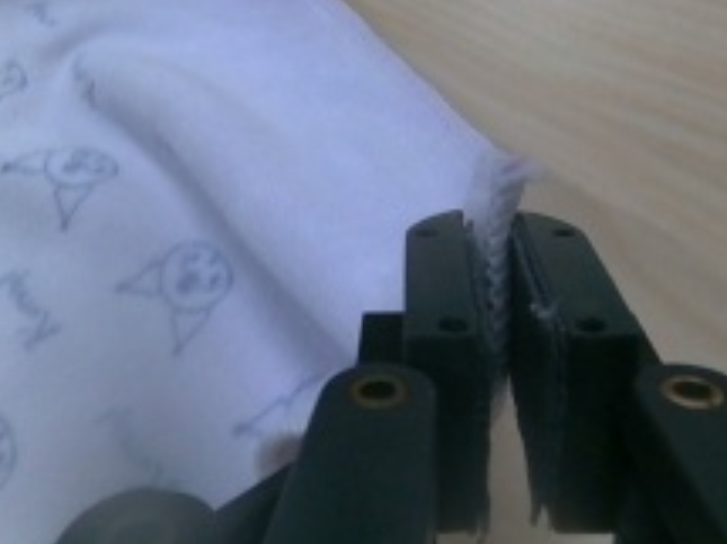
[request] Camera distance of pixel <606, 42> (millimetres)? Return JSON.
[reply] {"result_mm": 203}
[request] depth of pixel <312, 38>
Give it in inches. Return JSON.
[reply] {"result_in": 8.2}
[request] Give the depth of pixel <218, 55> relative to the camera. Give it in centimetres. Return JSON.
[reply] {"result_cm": 21.4}
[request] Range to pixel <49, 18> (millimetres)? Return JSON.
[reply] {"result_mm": 241}
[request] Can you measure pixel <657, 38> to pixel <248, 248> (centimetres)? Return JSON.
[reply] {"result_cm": 12.9}
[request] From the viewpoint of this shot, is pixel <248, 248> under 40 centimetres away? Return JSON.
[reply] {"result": true}
